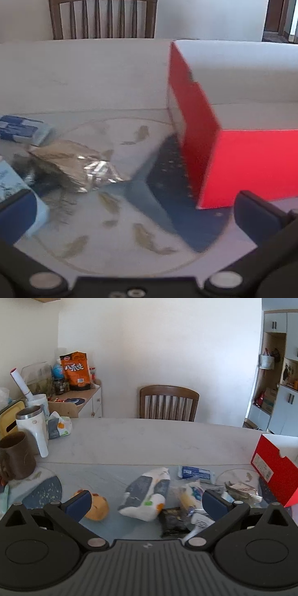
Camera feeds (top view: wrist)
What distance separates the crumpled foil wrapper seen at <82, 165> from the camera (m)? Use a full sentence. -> Relative to the camera, the crumpled foil wrapper seen at <82, 165> sits at a depth of 0.305 meters.
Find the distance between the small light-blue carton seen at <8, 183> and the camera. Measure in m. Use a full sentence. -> The small light-blue carton seen at <8, 183> appears at a camera distance of 0.277 meters.
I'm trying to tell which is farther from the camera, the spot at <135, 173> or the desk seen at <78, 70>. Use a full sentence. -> As for the spot at <135, 173> and the desk seen at <78, 70>, the farther away is the desk seen at <78, 70>.
